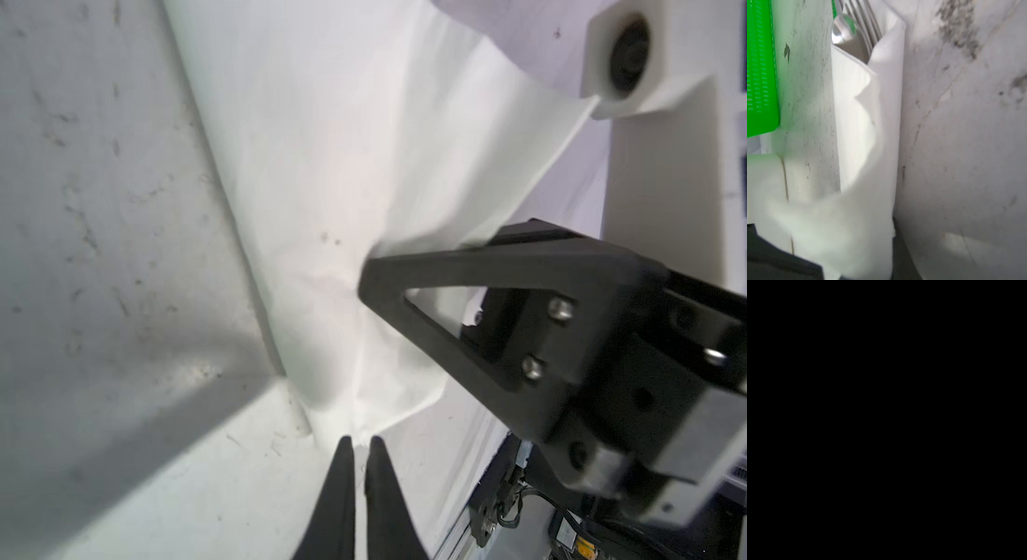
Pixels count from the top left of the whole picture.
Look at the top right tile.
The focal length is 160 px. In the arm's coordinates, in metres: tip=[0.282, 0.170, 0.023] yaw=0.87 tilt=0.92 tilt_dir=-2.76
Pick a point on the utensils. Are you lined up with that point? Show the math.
Utensils: at (858, 29)
Spot straight below the gripper: (887, 218)
Offset right in the image ≈ -0.007 m
Offset up in the image ≈ 0.106 m
Image right, in the arm's axes = (cos(yaw), sin(yaw)) = (cos(0.87), sin(0.87)) = (0.645, 0.764)
Image up, in the arm's axes = (-sin(yaw), cos(yaw)) = (-0.764, 0.645)
Move = offset right * image right + offset up * image up = -0.007 * (0.645, 0.764) + 0.106 * (-0.764, 0.645) = (-0.085, 0.063) m
Goal = tip + move = (0.282, 0.170) + (-0.085, 0.063) = (0.197, 0.233) m
Distance to move = sqrt((-0.085)^2 + 0.063^2) = 0.106 m
Lined up (within 0.02 m)? 0.106 >= 0.02, so no
